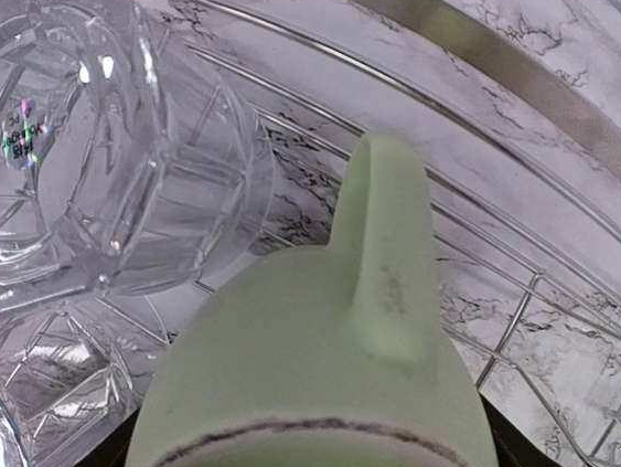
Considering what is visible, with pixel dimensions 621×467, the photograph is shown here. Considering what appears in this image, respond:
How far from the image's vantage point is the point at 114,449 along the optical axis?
0.061 meters

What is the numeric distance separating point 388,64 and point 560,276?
14.2cm

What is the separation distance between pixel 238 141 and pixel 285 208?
1.45 inches

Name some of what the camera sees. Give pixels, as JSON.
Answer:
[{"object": "clear glass", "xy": [77, 155]}, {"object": "mug", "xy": [319, 375]}]

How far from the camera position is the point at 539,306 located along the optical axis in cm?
17.3

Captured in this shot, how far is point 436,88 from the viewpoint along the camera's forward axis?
0.554 feet

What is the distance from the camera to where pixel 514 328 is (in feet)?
0.568

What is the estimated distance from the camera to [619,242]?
0.175 metres

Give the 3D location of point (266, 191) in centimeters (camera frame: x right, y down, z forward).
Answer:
(-2.0, -1.9, 16.8)

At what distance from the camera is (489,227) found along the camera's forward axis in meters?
0.171

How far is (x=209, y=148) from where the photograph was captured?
0.166 m

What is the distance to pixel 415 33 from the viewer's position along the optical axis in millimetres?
168

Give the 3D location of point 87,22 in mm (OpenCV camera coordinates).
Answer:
(-122, -116, 162)

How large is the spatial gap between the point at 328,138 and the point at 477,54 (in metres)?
0.093
